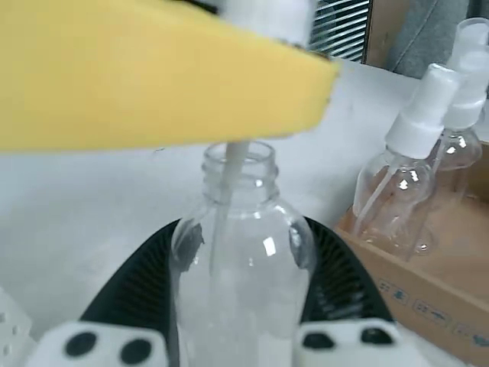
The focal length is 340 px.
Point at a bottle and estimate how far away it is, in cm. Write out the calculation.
Location: (240, 280)
Edge pixels: (172, 254), (315, 254)
Size in pixels = 315 - 172 = 143 px
Real size ≈ 4.5 cm
Distance = focal length × real size / size in pixels = 340 × 4.5 / 143 = 10.7 cm
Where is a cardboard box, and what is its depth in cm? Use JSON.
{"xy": [435, 293], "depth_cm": 19.9}
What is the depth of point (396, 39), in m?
0.516
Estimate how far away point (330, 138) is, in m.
0.444
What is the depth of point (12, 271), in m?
0.283
